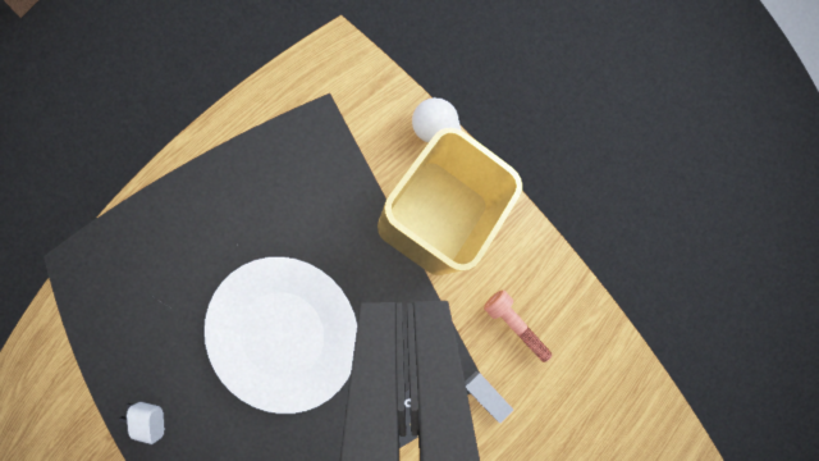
What's the spacing between the jaw tips and the bulb located at [434, 118], in cm?
Around 32.2 centimeters, I'd say.
How far is the plate located at [280, 334] displaced sideways from the gripper fingers, in cm?
Around 12.6 centimeters left.
If I wanted my jaws lined up with the block located at [488, 397], how far would I slide sideways, in cm?
9.1 centimeters right, approximately.
What's nearer the fingertips, the plug located at [143, 421] or the bolt located at [503, 309]?
The nearer one: the bolt.
Distance from the jaw tips to the block located at [488, 397] along the approach axis, in cm?
Estimated 12.8 centimeters.
Distance, please: fingertips to the bin located at [449, 204]. I need it in cm.
32.9 centimeters in a straight line.
How far to the left or right of where the gripper is pointing is the spot at [177, 151], in cm?
Should be 26.5 centimeters left.
how far do the fingers have to go forward to get to the plate located at [280, 334]
I need it in cm.
Close to 16.9 centimeters.
